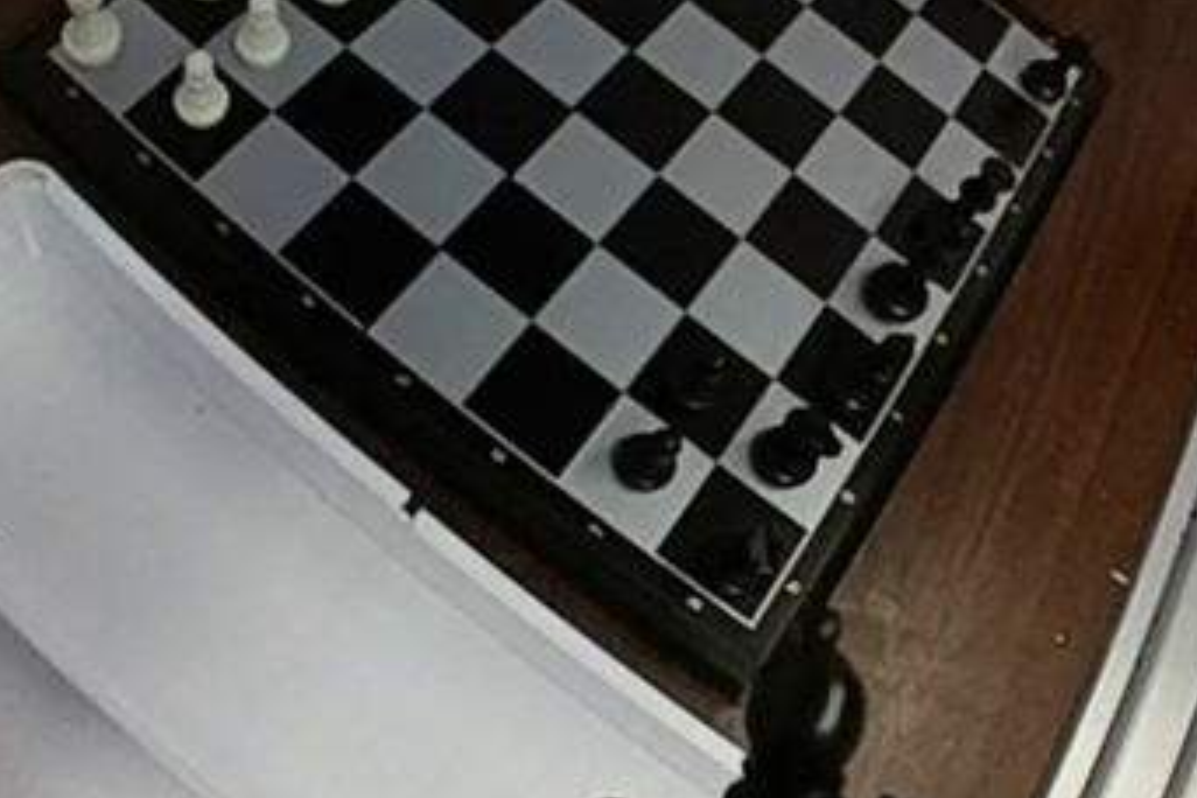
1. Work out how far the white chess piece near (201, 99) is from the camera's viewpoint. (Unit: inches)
The z-distance from the camera to the white chess piece near (201, 99) is 11.9 inches.
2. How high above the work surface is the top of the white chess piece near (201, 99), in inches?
Measured up from the work surface, the highest point of the white chess piece near (201, 99) is at 1.5 inches.
